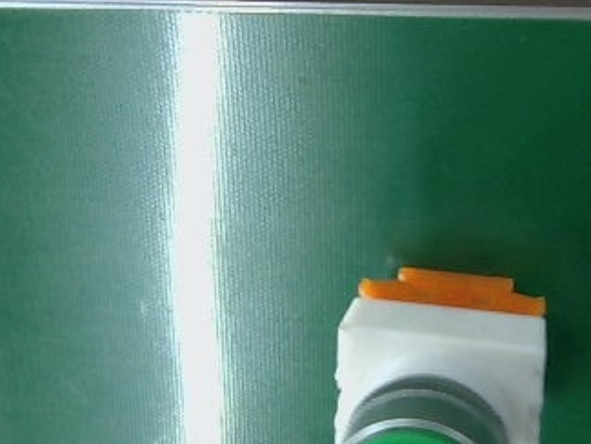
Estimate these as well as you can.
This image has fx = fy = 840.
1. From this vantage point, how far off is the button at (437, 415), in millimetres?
about 139 millimetres
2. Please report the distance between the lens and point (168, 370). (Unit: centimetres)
about 20.0 centimetres
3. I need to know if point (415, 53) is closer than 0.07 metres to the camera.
no
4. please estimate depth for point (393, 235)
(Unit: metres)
about 0.176 metres
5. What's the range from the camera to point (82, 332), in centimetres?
about 20.4 centimetres
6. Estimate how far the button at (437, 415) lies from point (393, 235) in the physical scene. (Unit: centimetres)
about 4.7 centimetres
